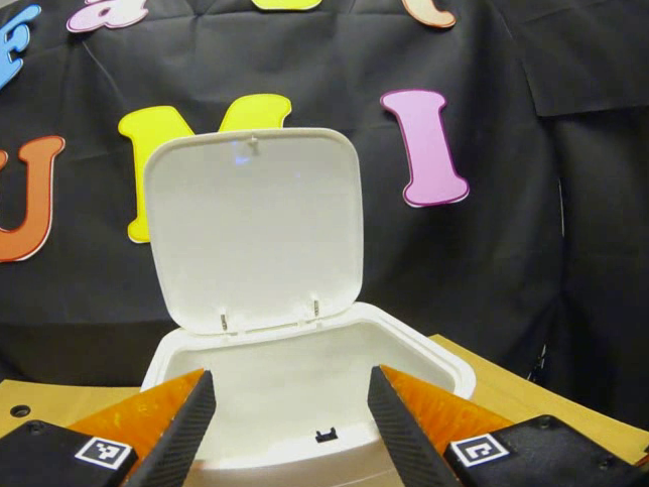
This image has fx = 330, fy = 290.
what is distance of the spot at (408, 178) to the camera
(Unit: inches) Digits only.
25.9
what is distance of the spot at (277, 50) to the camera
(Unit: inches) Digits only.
23.8
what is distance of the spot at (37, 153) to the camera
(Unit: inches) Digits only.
17.2
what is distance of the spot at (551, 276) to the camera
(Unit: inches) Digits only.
26.2
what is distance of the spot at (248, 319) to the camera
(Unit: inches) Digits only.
10.6
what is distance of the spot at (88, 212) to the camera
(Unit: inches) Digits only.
19.2
